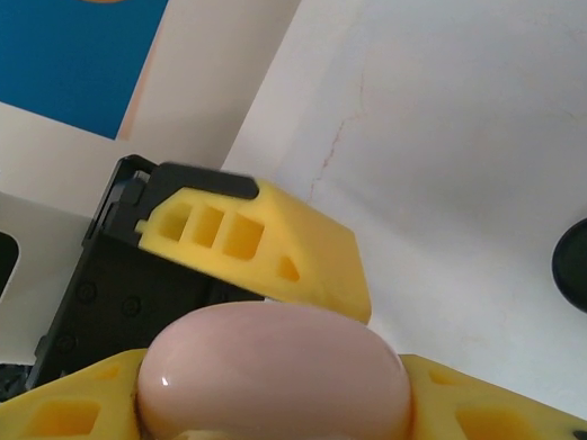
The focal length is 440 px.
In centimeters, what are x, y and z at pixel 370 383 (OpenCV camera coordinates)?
(1.1, 2.4, 6.6)

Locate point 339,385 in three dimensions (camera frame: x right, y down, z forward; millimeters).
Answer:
(7, 24, 64)

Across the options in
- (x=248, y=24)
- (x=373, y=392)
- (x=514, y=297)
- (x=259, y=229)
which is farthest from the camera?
(x=248, y=24)

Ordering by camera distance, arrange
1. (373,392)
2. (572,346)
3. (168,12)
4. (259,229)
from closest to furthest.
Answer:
(373,392) < (259,229) < (572,346) < (168,12)

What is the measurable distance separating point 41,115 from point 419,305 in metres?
0.485

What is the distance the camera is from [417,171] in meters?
0.322

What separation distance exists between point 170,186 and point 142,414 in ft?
0.217

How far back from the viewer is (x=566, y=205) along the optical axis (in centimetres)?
23.7

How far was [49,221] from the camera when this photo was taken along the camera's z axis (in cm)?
13.8

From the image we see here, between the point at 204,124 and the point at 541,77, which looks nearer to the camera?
the point at 541,77

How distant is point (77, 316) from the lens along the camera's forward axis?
12.9 centimetres

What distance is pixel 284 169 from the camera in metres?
0.464

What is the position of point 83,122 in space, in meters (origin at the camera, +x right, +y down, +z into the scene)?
(-0.265, -0.124, 0.546)

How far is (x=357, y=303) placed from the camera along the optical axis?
94mm

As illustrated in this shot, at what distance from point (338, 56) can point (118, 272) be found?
0.361m

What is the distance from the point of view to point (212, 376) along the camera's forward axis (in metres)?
0.062

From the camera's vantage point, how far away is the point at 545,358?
0.227 m

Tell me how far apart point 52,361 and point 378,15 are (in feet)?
1.275

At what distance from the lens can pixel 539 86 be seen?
265mm

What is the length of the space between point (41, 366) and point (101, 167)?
510 millimetres

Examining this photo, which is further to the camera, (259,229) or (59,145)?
(59,145)

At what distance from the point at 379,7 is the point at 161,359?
0.413m

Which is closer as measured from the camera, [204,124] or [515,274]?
[515,274]
